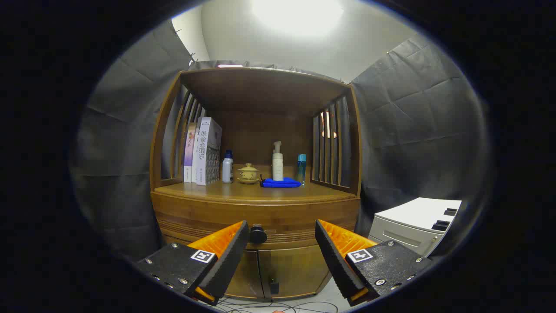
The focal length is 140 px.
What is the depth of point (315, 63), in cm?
126.3
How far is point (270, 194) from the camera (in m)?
0.351
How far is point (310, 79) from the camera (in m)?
0.345
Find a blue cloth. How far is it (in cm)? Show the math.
Position in the image: (288, 183)
Edge pixels: (260, 182), (300, 182)
Apparent size = 300 − 260 = 40 px
Physical size ≈ 13.4 cm
Distance = focal length × physical size ÷ apparent size = 140 × 13.4 ÷ 40 = 46.9 cm
